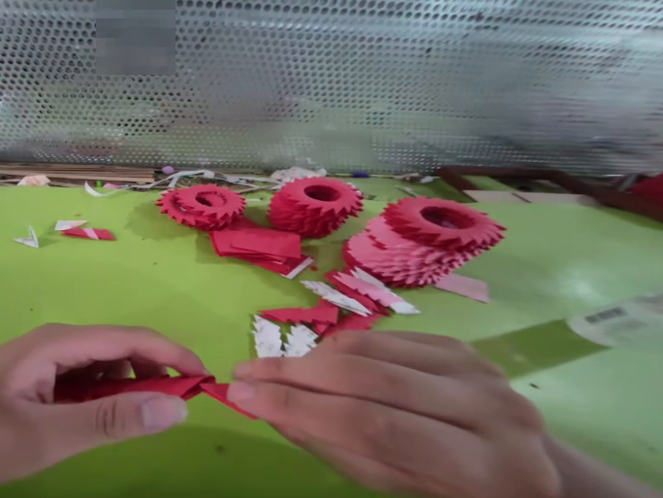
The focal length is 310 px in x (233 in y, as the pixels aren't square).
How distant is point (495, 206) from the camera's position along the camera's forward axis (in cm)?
63.9

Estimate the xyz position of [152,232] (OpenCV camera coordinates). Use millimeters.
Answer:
(-197, -28, 335)

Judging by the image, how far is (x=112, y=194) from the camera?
359mm

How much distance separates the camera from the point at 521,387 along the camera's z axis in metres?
0.356

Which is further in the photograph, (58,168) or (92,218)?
(58,168)

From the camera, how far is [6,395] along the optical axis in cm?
7.4

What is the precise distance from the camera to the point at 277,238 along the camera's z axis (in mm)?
386

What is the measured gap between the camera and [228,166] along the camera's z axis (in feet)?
1.813

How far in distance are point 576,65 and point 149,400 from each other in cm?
134.9

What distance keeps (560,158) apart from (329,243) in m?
0.925

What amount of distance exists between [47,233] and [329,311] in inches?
12.95

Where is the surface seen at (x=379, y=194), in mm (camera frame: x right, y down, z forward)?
(69, -120, 628)

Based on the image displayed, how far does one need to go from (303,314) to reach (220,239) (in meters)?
0.138

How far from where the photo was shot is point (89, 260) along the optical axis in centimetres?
26.3

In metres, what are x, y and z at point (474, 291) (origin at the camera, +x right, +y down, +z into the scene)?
(0.132, 0.060, 0.446)

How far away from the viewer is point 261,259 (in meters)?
0.353

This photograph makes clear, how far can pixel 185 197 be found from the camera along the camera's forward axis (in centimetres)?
36.1

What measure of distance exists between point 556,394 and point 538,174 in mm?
601

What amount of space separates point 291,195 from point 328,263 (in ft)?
0.376
